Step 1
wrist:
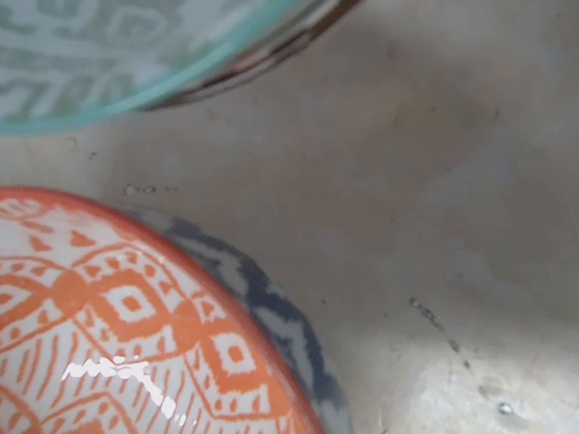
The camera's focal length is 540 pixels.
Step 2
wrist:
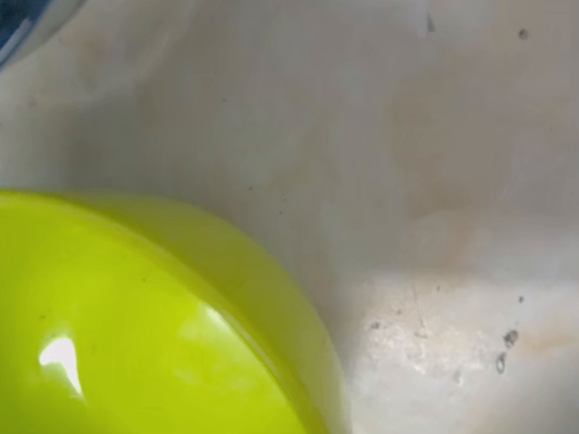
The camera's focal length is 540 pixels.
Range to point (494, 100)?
Point (494, 100) sits about 11.4cm away.

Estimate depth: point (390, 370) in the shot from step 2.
About 13.8cm.

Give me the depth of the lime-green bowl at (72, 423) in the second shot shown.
14.6cm, roughly.

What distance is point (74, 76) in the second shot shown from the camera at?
Looks like 13.2cm.

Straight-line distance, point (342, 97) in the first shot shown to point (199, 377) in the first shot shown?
About 7.0cm, straight-line.

